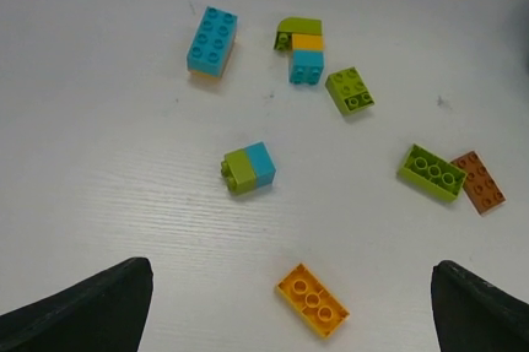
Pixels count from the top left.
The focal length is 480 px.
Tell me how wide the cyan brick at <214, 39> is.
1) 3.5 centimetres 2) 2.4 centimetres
1
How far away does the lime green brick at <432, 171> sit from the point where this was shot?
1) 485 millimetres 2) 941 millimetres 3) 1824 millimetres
1
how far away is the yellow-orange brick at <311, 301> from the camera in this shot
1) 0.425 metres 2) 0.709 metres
1
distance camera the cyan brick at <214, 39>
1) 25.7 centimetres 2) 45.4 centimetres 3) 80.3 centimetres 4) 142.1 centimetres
2
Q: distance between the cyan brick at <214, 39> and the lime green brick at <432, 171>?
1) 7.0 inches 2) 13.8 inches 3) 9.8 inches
3
